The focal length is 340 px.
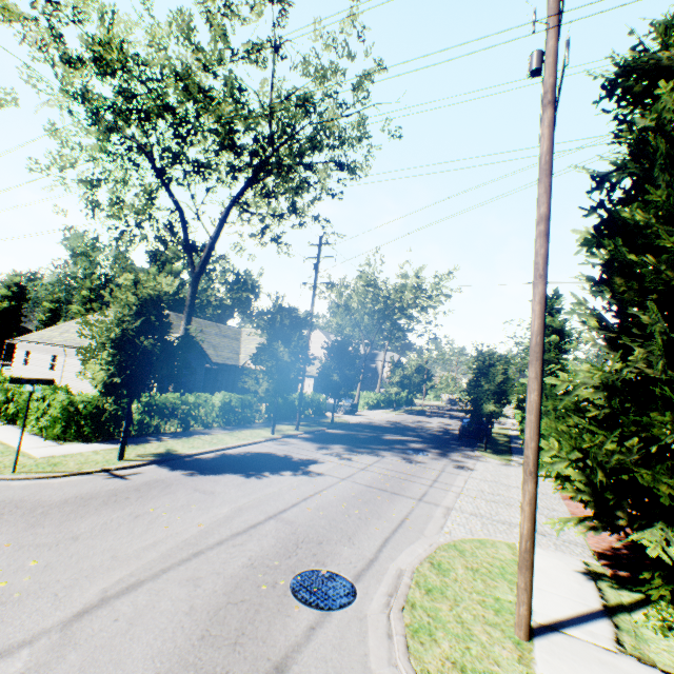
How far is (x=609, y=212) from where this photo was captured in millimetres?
6363

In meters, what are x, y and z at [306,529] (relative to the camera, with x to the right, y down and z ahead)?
(-0.70, 4.46, 7.82)

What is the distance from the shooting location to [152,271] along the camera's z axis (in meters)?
63.7

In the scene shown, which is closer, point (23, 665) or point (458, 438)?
point (23, 665)

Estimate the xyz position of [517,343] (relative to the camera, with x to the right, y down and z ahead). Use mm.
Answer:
(38186, 1447, 71250)

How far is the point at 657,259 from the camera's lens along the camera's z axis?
5906 mm

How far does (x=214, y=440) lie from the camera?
14977 millimetres

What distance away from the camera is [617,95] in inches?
296

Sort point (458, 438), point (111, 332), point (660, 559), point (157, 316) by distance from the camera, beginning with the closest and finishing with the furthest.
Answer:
point (660, 559) < point (111, 332) < point (157, 316) < point (458, 438)

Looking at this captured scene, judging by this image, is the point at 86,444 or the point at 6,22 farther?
the point at 6,22

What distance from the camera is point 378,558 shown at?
693 centimetres

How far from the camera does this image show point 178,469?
11.0 meters

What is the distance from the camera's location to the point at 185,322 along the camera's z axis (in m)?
19.6

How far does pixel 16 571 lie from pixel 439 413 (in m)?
46.3

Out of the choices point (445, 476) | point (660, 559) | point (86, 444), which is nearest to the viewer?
point (660, 559)

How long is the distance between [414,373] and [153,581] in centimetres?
4391

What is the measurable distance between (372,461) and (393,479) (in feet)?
8.07

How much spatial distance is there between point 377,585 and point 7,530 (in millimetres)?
6963

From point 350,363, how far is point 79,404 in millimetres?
14847

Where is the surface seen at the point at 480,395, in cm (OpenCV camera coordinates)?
(845, 344, 1981)

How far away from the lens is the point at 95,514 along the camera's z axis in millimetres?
7316

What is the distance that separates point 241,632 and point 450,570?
4082 mm

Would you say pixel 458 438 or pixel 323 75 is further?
pixel 458 438
